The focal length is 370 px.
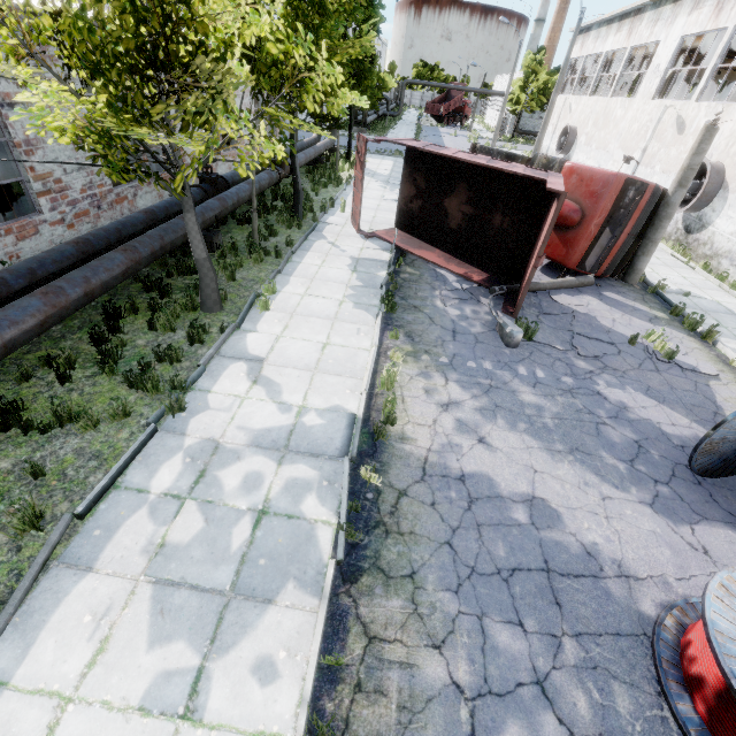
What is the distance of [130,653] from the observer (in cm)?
353

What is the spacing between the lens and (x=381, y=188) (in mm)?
20203

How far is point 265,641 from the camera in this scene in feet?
12.2

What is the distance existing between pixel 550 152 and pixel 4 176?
127ft

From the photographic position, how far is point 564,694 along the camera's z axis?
11.9 feet

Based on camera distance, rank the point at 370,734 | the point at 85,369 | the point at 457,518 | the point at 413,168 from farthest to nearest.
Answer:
the point at 413,168 → the point at 85,369 → the point at 457,518 → the point at 370,734

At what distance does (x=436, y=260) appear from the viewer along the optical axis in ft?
39.9

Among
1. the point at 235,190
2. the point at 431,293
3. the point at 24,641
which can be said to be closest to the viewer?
the point at 24,641

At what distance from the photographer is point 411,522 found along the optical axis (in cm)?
489

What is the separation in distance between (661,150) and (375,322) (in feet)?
67.3

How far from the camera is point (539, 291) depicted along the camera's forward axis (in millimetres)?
11297

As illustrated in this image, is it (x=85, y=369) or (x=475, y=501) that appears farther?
(x=85, y=369)

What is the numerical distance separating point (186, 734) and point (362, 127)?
45.7 metres

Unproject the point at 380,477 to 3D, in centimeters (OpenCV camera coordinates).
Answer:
(18, 161, 539)

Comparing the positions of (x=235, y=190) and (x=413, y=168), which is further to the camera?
(x=413, y=168)

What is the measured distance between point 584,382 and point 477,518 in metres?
4.53

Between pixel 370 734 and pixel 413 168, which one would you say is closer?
pixel 370 734

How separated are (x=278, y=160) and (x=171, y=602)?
7.23 m

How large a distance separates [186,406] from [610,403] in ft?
26.1

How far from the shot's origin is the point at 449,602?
13.7 ft

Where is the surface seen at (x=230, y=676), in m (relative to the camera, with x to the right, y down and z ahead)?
(-1.30, 2.91, 3.47)

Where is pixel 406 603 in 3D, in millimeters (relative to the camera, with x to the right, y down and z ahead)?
(432, 2636, 4125)

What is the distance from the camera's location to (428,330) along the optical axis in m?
8.82
